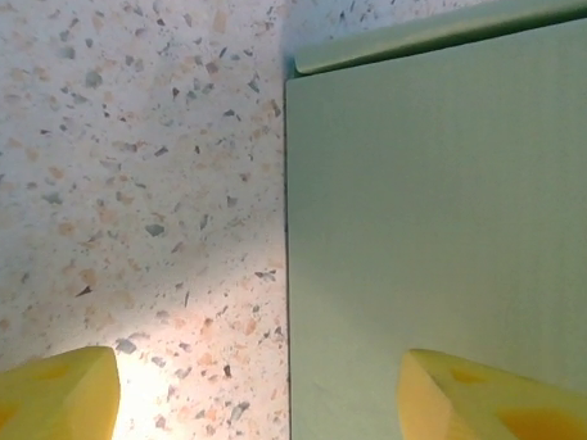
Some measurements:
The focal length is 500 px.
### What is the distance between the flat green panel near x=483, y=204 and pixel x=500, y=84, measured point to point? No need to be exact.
21 mm

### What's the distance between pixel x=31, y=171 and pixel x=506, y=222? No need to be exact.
88 mm

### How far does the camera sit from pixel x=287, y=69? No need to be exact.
131 mm

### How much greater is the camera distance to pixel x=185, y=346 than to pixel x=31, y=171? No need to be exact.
27 mm

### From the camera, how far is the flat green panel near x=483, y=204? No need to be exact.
92 mm

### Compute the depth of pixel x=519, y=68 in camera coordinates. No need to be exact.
85 mm

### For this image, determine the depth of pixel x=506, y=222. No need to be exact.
90 mm

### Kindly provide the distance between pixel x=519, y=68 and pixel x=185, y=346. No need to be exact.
91 mm

